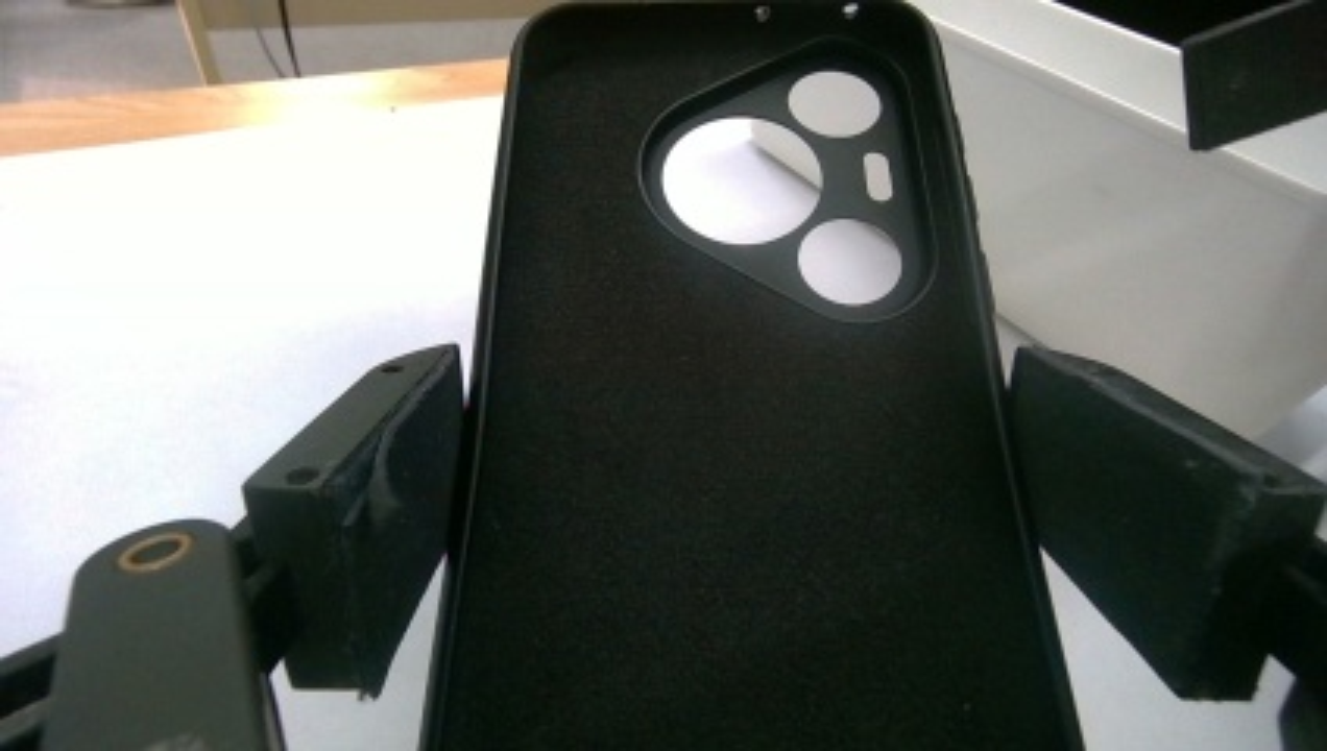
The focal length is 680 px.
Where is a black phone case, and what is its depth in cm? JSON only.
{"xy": [743, 577], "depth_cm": 8.3}
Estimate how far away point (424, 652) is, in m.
0.156
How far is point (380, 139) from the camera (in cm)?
32.9
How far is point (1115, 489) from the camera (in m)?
0.073
